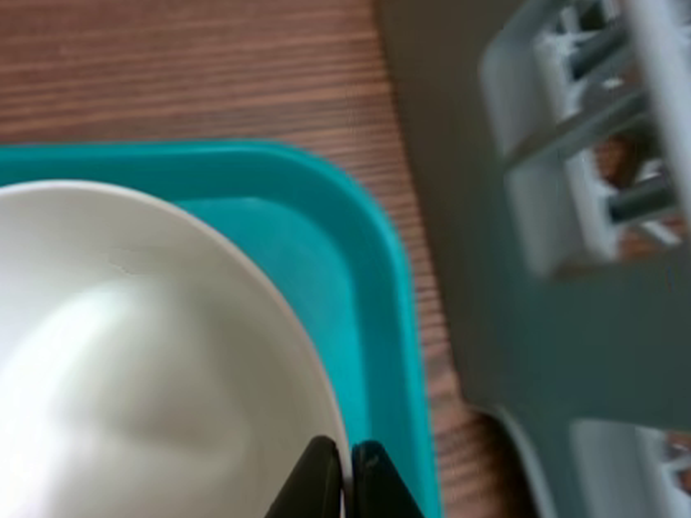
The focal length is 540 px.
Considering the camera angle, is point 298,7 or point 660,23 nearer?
point 660,23

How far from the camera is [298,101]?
0.618ft

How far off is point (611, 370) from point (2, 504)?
14.4cm

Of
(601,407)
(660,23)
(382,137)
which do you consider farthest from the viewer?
(382,137)

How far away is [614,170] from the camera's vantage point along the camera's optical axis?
191 millimetres

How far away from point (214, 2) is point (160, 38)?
0.024m

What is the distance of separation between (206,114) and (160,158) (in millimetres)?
29

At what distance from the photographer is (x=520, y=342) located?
0.471 feet

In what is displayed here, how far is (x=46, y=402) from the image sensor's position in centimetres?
13.7

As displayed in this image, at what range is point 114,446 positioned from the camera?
136mm

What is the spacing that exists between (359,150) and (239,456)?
10.9cm

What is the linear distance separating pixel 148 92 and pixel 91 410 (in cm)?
10.3

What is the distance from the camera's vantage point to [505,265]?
145mm

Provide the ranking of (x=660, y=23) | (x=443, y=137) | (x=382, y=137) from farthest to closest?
(x=382, y=137)
(x=443, y=137)
(x=660, y=23)

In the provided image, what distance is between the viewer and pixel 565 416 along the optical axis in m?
0.131

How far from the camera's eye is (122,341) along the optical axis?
0.142 meters

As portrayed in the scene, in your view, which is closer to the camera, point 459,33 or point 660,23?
point 660,23

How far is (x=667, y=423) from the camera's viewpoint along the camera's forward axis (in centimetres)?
10.1

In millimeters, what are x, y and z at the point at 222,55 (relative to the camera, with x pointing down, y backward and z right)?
(-70, -186, -42)

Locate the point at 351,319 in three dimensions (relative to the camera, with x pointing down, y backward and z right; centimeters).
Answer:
(2.0, -17.5, 0.2)

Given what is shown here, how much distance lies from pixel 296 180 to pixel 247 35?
0.059 m

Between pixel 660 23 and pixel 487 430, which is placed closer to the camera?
pixel 660 23

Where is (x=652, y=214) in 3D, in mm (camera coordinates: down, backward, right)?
(-8, -99, 57)
